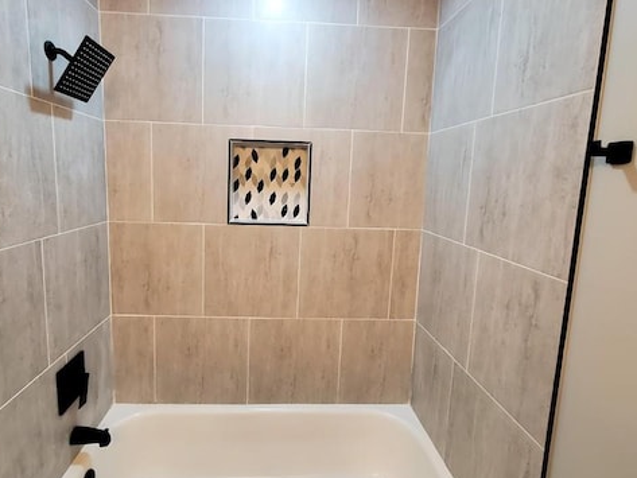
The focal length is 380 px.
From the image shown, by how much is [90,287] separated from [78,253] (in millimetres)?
167

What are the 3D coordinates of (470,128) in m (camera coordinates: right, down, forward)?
(0.49, -0.36, 1.28)

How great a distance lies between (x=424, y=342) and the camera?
163cm

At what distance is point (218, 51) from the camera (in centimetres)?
142

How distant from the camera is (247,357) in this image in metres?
1.66

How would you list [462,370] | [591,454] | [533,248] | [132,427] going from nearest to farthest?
[591,454] < [533,248] < [462,370] < [132,427]

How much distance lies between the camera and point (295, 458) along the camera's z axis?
1704 mm

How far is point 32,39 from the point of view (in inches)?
37.2

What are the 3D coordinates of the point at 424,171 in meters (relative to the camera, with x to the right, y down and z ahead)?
(0.44, -0.28, 1.62)

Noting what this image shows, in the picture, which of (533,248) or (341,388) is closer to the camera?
(533,248)

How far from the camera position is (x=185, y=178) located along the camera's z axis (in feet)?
4.86

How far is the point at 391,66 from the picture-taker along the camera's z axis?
5.02 ft

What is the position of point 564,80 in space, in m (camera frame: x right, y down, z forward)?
(0.53, -0.35, 0.87)

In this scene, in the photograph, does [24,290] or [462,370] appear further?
[462,370]

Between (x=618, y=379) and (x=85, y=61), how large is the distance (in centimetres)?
149

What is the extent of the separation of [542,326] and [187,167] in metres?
1.27

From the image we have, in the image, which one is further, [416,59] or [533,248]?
[416,59]

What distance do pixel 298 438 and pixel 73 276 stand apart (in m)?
1.16

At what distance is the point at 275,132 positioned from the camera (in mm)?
1502

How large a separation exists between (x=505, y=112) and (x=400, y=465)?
1421 mm

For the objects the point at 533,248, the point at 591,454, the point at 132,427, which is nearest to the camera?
the point at 591,454

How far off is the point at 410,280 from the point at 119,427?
53.8 inches

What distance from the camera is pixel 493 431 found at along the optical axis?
3.74 ft
